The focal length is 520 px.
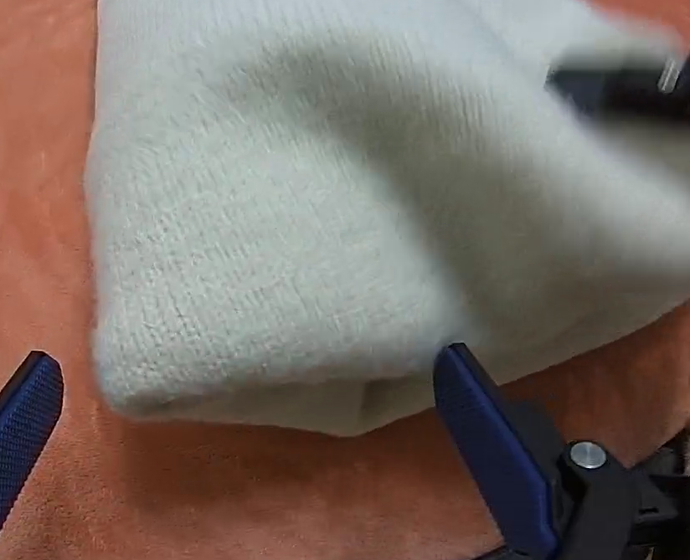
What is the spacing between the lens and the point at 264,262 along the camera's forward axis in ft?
0.357

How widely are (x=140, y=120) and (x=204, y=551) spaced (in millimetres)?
122

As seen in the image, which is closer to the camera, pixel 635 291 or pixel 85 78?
pixel 635 291

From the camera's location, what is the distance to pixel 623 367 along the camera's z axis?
20.5 centimetres

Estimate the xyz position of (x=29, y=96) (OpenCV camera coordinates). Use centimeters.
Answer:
(-13.5, -7.8, 18.1)

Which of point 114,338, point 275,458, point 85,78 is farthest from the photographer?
point 85,78

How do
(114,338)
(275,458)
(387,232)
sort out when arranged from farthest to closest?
(275,458) → (387,232) → (114,338)

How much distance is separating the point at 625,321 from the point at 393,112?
0.107 metres

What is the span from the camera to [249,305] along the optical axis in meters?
0.105

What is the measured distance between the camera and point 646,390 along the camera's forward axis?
204mm

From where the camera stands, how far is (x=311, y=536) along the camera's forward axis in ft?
0.461

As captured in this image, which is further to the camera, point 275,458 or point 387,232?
point 275,458

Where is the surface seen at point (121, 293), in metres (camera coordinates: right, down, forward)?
(-0.049, 0.004, 0.106)

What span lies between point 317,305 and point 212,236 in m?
0.027

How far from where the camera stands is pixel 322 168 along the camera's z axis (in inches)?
4.74

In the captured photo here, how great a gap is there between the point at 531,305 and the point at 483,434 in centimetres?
5.0

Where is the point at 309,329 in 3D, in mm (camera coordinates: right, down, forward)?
(-7, 10, 108)

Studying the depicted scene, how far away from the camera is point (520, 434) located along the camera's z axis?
87mm

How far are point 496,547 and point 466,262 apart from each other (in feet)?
0.349

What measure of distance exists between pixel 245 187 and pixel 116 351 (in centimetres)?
4.7

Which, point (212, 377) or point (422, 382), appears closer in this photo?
point (212, 377)

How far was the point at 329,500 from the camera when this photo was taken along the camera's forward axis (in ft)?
0.485

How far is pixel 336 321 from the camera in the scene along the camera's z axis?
0.364 feet
